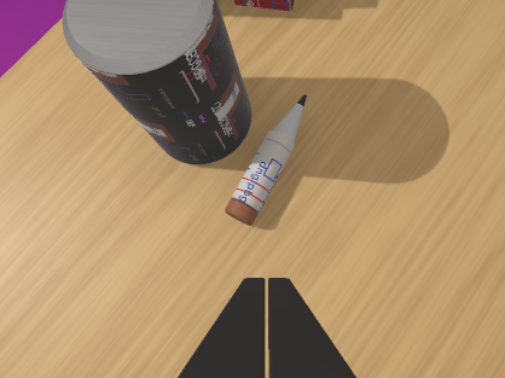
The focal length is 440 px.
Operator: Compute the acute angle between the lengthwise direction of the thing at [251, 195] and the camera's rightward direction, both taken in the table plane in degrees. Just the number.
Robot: 61
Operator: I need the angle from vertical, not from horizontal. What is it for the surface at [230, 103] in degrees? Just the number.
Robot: 0
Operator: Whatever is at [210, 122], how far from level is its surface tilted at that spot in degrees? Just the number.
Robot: 90
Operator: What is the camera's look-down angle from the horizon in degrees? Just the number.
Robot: 73
